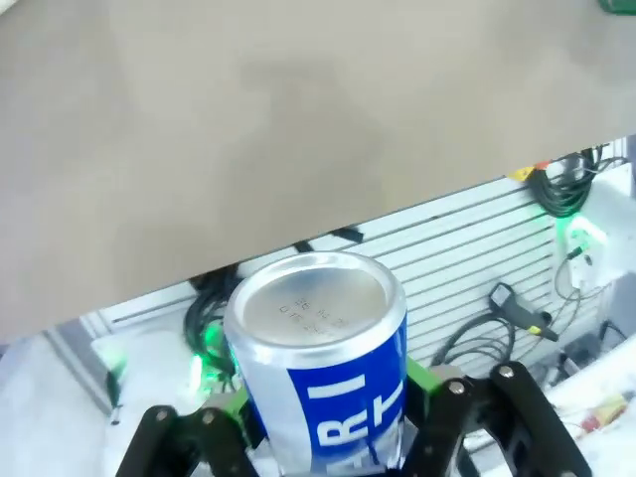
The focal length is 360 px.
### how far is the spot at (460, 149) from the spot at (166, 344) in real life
Roughly 46.1 cm in a straight line.

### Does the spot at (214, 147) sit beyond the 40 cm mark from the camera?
no

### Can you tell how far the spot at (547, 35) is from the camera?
About 30.8 cm from the camera.

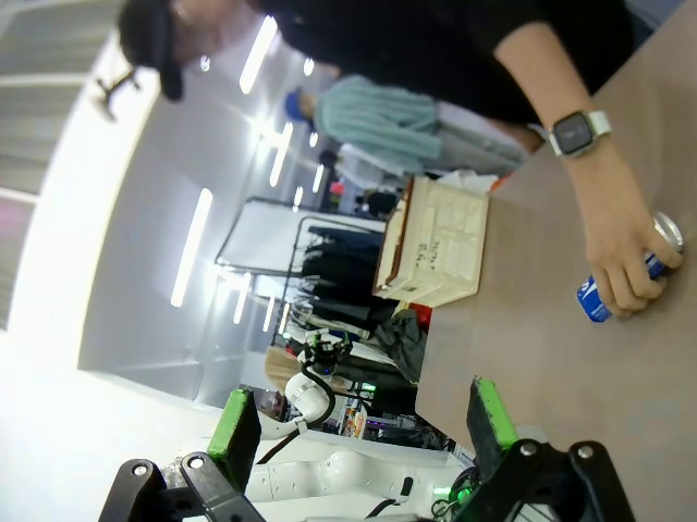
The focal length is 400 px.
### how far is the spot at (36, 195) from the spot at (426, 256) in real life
Roughly 276.8 cm in a straight line.

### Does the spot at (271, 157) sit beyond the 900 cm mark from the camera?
no

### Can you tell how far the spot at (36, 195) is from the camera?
About 215.5 cm from the camera.

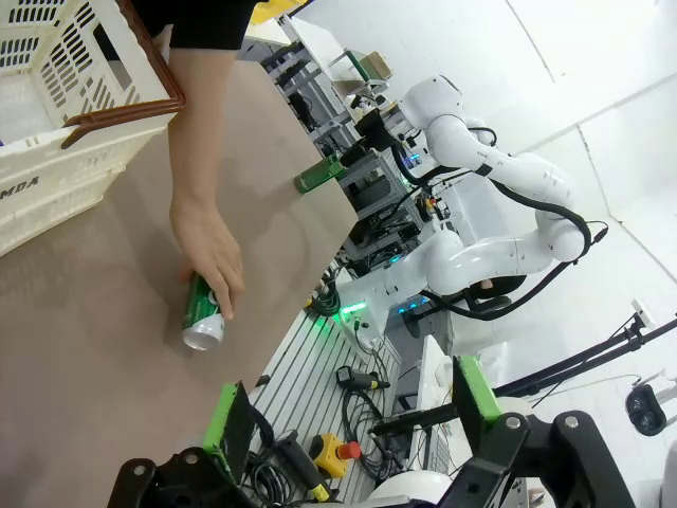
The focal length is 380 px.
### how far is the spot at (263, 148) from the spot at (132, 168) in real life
Roughly 55.3 cm in a straight line.

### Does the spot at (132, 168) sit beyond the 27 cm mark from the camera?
yes

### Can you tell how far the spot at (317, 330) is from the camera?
About 109.0 cm from the camera.

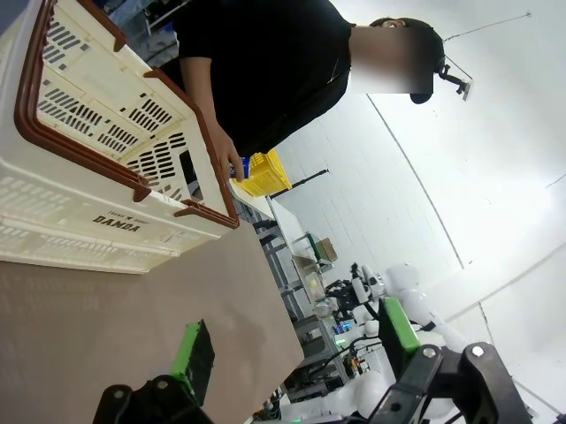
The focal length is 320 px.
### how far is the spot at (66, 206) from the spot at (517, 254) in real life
Roughly 471.8 cm in a straight line.

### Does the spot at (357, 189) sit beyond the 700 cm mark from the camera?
no

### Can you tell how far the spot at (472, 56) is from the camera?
About 350.2 cm from the camera.

